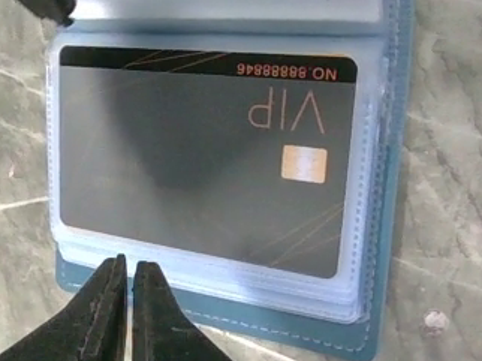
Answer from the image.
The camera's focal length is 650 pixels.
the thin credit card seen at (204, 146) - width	5.3 cm
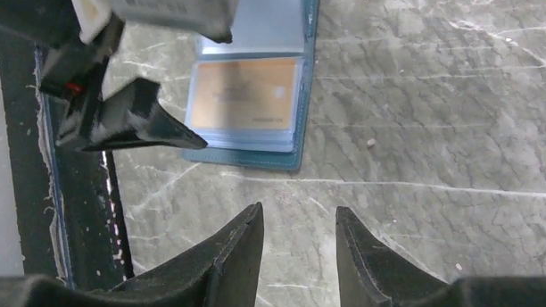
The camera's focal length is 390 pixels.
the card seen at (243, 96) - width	5.5 cm
